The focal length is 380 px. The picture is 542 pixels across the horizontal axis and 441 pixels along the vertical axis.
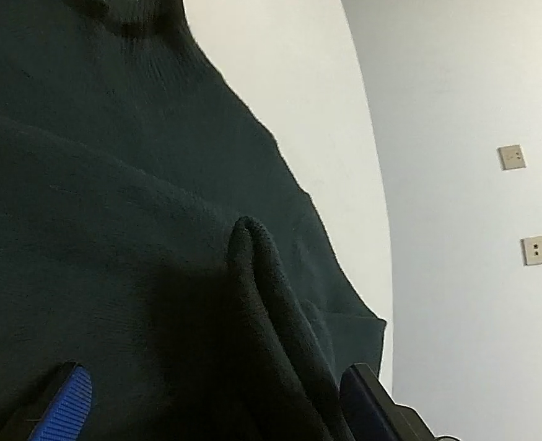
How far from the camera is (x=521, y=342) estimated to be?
1.122 metres

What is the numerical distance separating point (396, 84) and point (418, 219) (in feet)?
2.252

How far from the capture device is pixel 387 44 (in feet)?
5.905

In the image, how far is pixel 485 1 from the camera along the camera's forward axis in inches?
61.31

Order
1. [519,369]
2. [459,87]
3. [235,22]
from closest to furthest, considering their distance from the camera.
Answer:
[235,22], [519,369], [459,87]

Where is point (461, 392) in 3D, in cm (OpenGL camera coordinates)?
(72.4, -59.4, -118.5)

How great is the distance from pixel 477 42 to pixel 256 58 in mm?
1745

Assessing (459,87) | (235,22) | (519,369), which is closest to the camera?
(235,22)

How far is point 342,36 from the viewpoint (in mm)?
718

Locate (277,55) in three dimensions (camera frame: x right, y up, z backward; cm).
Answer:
(1.1, 17.5, -38.3)

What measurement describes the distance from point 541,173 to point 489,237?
360 mm

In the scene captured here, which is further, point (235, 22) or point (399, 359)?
point (399, 359)

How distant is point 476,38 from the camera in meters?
1.544

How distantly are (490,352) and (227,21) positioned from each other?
1.365m

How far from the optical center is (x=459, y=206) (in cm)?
140.6

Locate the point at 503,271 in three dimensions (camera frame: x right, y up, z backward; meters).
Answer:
(0.875, -0.158, -1.238)

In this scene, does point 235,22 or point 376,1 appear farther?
point 376,1

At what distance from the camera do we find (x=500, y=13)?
1499 mm

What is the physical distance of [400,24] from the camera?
5.881 ft

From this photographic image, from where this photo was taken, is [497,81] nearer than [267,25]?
No

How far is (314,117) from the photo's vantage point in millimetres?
432

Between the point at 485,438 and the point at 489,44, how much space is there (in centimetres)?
168.8

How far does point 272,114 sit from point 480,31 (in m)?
1.821
